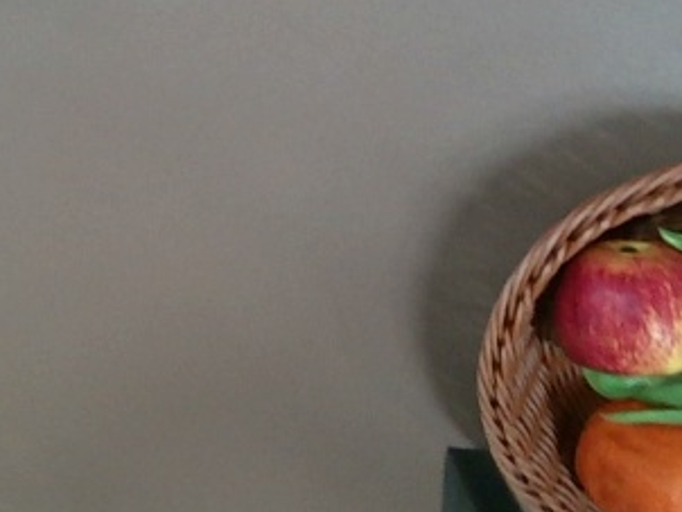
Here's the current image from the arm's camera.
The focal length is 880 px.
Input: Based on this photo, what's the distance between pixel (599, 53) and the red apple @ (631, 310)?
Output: 14.0 cm
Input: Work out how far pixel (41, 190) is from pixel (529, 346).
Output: 30.3 cm
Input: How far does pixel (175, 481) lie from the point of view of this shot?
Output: 59.6 cm
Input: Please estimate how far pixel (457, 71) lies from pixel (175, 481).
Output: 32.8 cm
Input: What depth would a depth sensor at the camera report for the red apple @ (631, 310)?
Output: 44.5 cm
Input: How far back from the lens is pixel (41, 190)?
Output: 52.2 cm
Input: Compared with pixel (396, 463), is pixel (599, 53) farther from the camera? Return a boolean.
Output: false
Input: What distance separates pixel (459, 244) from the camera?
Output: 52.6 cm
